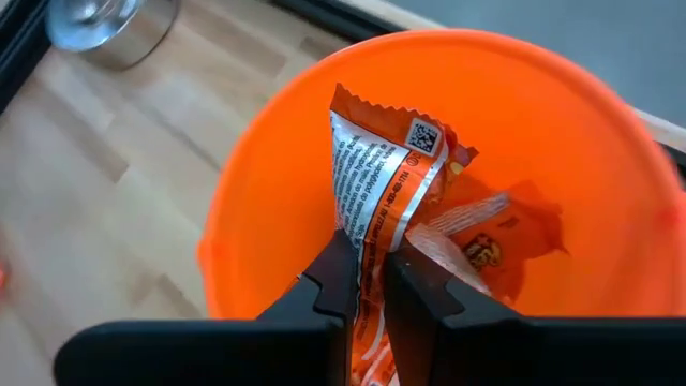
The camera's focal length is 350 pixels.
Operator: From this vantage point, how far off is the spot at pixel (198, 102)? Tell me briefly.
Robot: 30.0 cm from the camera.
Operator: Depth to the orange-and-silver wrapped candy @ (374, 176), please. Tell me briefly.
Robot: Roughly 8.9 cm.
Operator: At what distance from the camera does the spot at pixel (385, 218) appear? Answer in a sentence.
Robot: I'd say 8.8 cm.
Operator: If I'm looking through this camera, how far away is the spot at pixel (24, 256)? Answer in a sentence.
Robot: It's about 32.3 cm away.
Operator: Tell me how far into the scene the spot at pixel (17, 73) sits, measured from the camera. Answer in a sentence.
Robot: It's roughly 37.7 cm from the lens.
Operator: I want to know how far the spot at pixel (120, 124) is from the camera. Tell me briefly.
Robot: Estimated at 32.3 cm.
Operator: Next, the distance between the orange-and-silver wrapped candy @ (374, 176) and the spot at pixel (120, 124). Answer in a sentence.
Robot: My estimate is 32.3 cm.
Operator: Estimate how far the spot at pixel (73, 195) lies from the spot at pixel (385, 218) in the physical scene. Answer in a sentence.
Robot: I'd say 34.9 cm.
